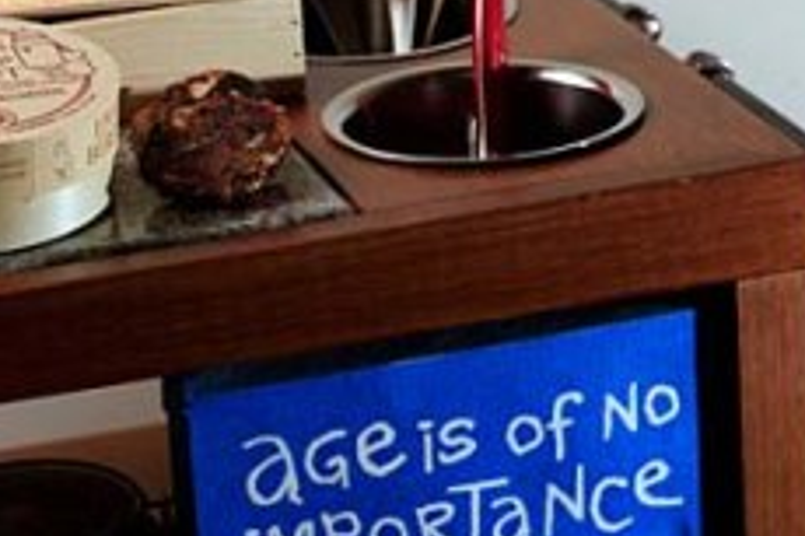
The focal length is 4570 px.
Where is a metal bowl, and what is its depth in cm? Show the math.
Location: (449, 113)
Opposite edges: (323, 120), (642, 106)
Span in pixels = √((642 − 323)² + (120 − 106)²) = 319 px
True span ≈ 14.5 cm
Depth = focal length × true span ÷ span in pixels = 4570 × 14.5 ÷ 319 = 207.7 cm
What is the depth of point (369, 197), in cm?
194.3
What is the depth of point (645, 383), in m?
1.977
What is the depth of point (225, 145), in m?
1.929
